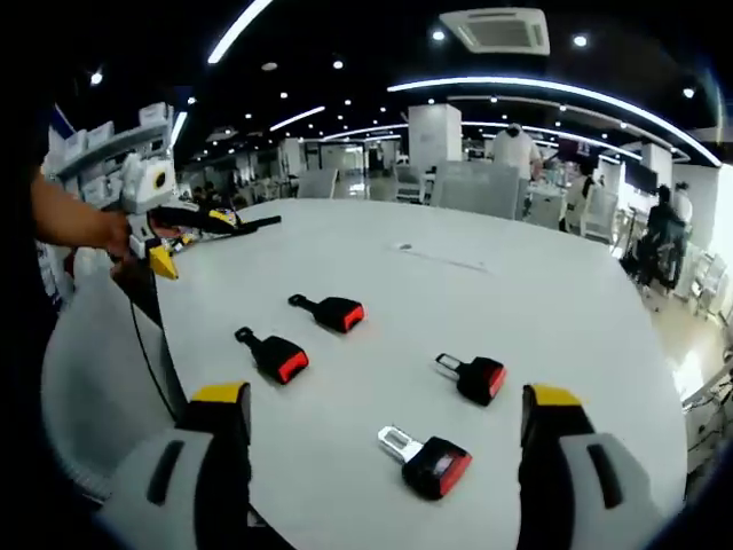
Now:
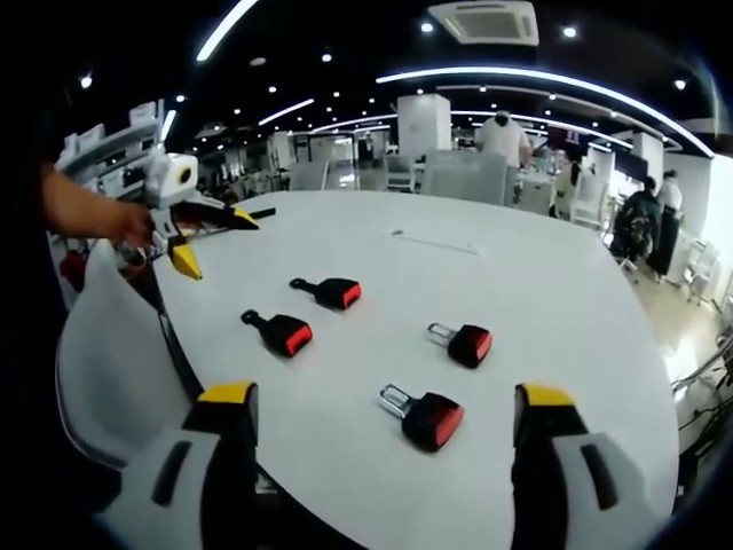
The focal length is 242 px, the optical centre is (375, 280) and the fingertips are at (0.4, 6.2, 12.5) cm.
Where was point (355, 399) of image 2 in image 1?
[354, 437]
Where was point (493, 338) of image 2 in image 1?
[507, 373]
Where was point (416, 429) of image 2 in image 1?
[418, 476]
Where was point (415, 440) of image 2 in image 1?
[416, 488]
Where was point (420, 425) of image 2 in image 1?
[423, 472]
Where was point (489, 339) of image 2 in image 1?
[503, 374]
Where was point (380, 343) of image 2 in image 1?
[383, 373]
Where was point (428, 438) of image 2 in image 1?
[431, 487]
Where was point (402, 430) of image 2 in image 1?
[403, 475]
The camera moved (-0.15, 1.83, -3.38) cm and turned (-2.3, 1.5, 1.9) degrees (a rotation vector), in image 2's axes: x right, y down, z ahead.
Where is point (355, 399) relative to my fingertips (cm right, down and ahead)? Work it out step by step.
In image 1: (354, 437)
Lens distortion: too large to triangulate
Depth: about 24.1 cm
Right of the camera: about -2.2 cm
Down from the camera: about 12.9 cm
From the fingertips = (right, down, depth) - fingertips = (-2.2, 12.9, 24.1) - (0.4, 6.2, 12.5) = (-2.6, 6.7, 11.6) cm
Is that point where the fingertips would close? no
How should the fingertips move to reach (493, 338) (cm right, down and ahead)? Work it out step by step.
In image 1: (507, 373)
Lens distortion: too large to triangulate
Depth: about 30.4 cm
Right of the camera: about 16.5 cm
Down from the camera: about 8.1 cm
From the fingertips = (right, down, depth) - fingertips = (16.5, 8.1, 30.4) - (0.4, 6.2, 12.5) = (16.1, 1.9, 17.9) cm
Is that point where the fingertips would close? no
